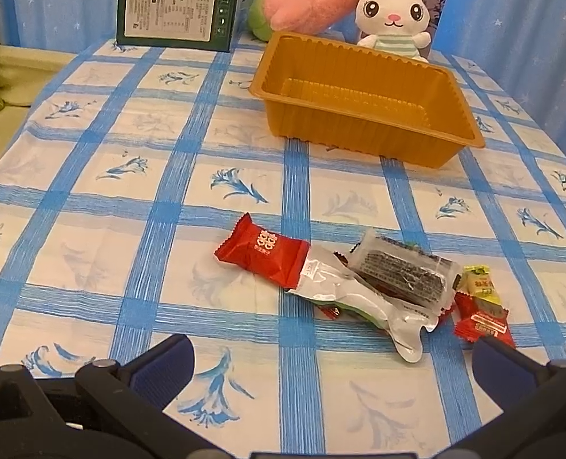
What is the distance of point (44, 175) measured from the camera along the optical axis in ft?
1.32

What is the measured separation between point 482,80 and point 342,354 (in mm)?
752

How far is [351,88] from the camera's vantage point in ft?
2.04

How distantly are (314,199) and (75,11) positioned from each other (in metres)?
1.16

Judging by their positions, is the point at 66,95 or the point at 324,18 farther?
the point at 324,18

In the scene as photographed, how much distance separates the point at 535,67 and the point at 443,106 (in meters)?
0.54

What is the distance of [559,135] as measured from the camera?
931 mm

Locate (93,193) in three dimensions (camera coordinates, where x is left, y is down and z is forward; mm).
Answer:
(189, -36, 395)

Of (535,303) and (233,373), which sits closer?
(233,373)

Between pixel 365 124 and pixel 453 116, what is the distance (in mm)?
154

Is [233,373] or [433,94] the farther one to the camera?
[433,94]

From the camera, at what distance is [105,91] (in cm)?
54.0

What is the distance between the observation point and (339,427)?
262 mm

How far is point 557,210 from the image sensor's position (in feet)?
1.60

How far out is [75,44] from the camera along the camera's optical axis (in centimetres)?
117.2

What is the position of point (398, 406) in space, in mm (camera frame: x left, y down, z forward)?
(-79, 126, 276)

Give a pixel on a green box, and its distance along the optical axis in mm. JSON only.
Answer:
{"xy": [182, 7], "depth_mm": 628}

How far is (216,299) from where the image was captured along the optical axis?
12.94 inches

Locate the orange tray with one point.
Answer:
(371,110)
